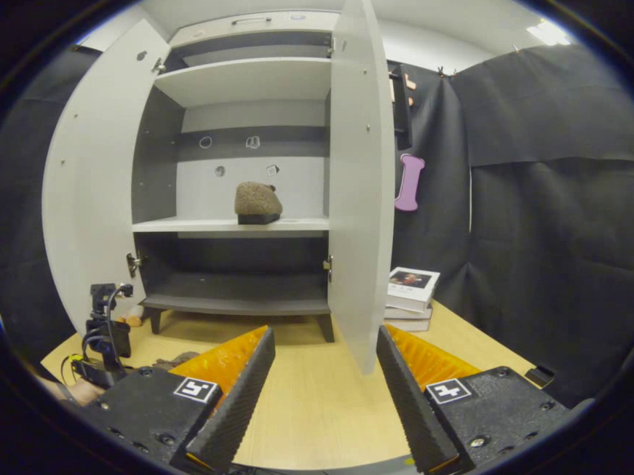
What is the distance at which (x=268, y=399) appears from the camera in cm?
30.5

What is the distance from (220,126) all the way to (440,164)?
94.6 cm

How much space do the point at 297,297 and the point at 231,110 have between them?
0.684 meters

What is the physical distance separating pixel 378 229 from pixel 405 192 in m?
0.851

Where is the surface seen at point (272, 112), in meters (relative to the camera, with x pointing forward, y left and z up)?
(0.644, 0.147, 0.459)

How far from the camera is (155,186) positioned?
0.524m

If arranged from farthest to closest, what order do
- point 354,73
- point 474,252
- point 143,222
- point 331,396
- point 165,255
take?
point 474,252
point 165,255
point 143,222
point 331,396
point 354,73

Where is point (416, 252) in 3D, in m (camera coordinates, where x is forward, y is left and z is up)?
(1.017, -0.465, -0.077)

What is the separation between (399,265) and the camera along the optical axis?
3.385ft

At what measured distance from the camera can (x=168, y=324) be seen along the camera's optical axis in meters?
0.525

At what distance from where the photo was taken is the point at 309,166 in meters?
0.699

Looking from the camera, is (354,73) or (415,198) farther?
(415,198)

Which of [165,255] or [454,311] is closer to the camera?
[165,255]

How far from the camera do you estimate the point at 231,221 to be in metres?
0.481

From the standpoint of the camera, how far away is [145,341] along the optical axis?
416 mm

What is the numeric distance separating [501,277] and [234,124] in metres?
1.243

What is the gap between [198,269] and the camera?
0.689 meters

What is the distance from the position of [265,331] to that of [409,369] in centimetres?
9.4

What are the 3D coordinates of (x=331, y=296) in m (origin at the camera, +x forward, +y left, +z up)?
(0.435, -0.028, -0.129)

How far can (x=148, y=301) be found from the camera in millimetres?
426

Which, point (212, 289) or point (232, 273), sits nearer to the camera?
point (212, 289)

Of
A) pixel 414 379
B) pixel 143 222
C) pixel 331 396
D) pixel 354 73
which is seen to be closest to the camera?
pixel 414 379

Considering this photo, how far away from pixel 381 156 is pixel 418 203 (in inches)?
34.27
